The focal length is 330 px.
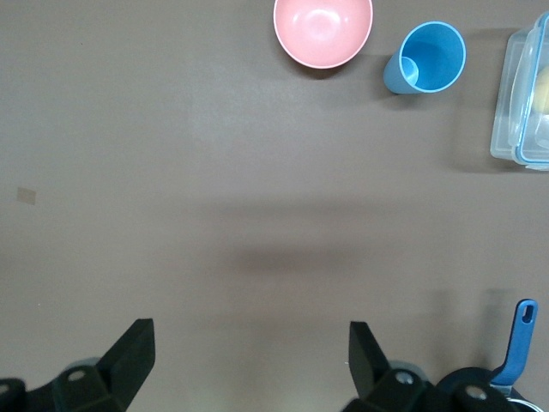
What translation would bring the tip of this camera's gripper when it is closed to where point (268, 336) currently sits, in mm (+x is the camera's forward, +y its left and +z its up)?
(431, 3, -173)

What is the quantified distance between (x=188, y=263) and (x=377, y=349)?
19.17 inches

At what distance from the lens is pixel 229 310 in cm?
58.5

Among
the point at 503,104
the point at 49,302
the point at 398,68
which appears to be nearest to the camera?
the point at 398,68

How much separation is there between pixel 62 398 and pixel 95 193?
0.518 m

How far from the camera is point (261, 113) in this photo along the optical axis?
52.7 cm

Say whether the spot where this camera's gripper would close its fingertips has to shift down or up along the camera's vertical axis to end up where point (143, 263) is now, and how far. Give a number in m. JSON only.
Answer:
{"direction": "down", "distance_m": 0.037}

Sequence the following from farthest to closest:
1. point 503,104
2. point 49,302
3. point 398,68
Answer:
point 49,302 > point 503,104 > point 398,68

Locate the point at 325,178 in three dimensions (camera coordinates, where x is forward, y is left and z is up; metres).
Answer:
(0.546, -0.080, 0.048)

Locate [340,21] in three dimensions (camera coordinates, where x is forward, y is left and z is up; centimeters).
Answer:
(49.1, -9.4, 27.8)

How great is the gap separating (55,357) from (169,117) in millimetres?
483

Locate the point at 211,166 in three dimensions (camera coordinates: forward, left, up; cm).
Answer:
(54.1, 10.6, 6.6)

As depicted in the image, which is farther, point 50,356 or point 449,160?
point 50,356

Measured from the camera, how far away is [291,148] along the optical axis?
21.14 inches

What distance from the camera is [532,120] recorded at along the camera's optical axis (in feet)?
1.564

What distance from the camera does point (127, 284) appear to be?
575 millimetres

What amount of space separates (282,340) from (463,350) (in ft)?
1.091

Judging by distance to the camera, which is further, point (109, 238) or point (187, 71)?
point (109, 238)

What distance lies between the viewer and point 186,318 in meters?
0.588

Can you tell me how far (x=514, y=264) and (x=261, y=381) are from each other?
49.7 cm

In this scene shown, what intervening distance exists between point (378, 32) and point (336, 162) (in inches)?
8.21

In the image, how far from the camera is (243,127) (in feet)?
1.740

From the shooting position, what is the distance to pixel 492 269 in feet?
1.886

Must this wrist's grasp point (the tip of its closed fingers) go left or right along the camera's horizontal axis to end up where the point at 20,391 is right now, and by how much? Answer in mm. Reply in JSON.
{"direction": "left", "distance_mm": 69}

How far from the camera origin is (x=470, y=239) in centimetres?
56.6

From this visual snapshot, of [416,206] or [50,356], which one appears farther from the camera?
[50,356]

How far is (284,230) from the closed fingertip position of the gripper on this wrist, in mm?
398
